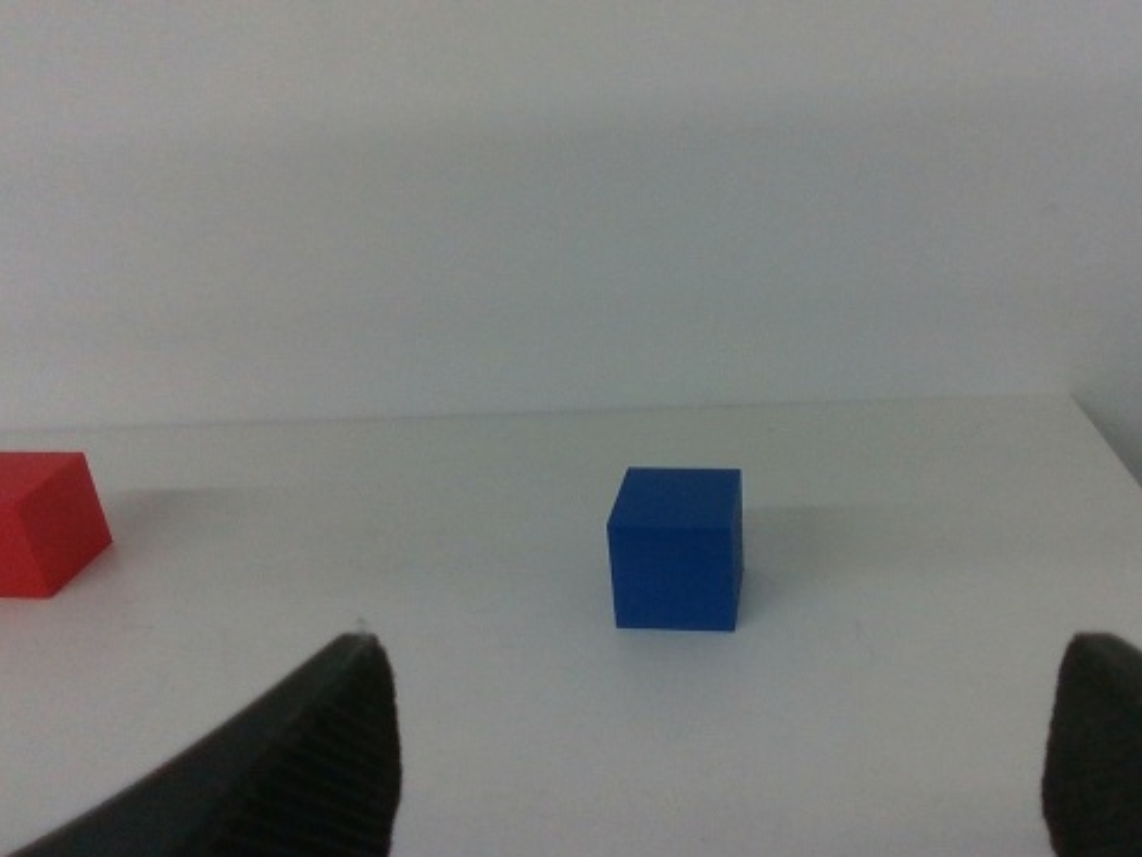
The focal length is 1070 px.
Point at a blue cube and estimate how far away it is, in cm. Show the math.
Pixel: (676, 546)
Endpoints: (672, 630), (677, 468)
Size in the image = sqrt((677 - 672)**2 + (630 - 468)**2) = 162 px
Physical size ~ 6.8 cm
Depth = focal length * physical size / size in the image = 1070 * 6.8 / 162 = 44.9 cm
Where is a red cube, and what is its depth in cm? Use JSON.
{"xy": [10, 522], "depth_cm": 48.6}
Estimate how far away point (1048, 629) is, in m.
0.435
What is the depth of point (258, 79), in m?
0.582
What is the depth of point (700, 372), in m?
0.650
